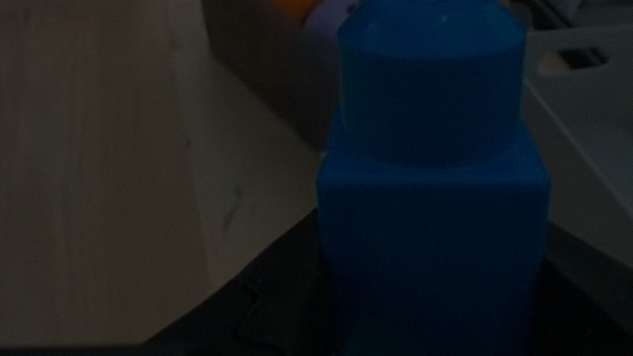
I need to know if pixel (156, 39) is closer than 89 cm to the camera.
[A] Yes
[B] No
[A] Yes
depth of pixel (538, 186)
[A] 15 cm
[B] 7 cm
[B] 7 cm
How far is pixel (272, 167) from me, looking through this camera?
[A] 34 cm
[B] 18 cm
[A] 34 cm
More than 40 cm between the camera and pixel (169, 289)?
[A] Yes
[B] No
[B] No
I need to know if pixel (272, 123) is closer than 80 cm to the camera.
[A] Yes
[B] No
[A] Yes
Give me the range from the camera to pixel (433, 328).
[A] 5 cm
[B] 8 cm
[B] 8 cm
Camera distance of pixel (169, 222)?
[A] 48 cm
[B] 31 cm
[B] 31 cm
